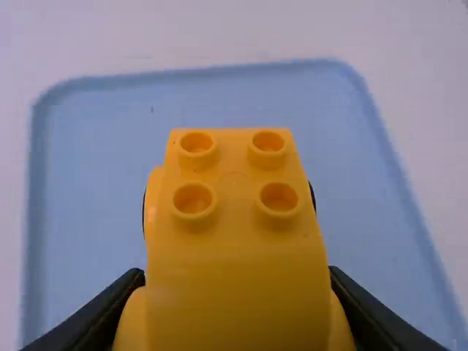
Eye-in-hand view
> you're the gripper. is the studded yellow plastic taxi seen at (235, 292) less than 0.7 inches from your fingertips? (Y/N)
N
